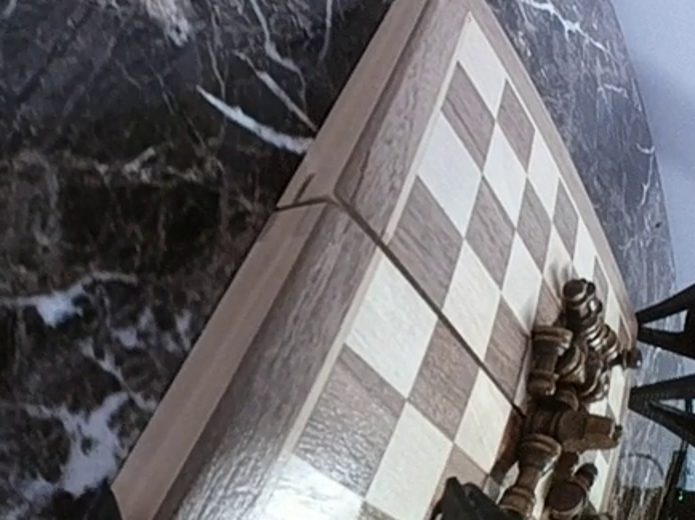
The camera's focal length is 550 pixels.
Query: the depth at the spot at (69, 445)? A rough figure will do.
Result: approx. 10 cm
Query: Work out how much farther the spot at (500, 317) lies from the camera than the spot at (130, 474) does. A rough figure will do.
Result: approx. 9 cm
Query: distance from camera to the spot at (61, 47)? A rough figure will do.
Result: approx. 11 cm
Query: How far apart, point to point, are the spot at (505, 53) and the spot at (61, 47)? A rough figure will do.
Result: approx. 18 cm
Query: What's the straight distance from the spot at (500, 317) over to the spot at (692, 95)? A rough figure will do.
Result: approx. 62 cm
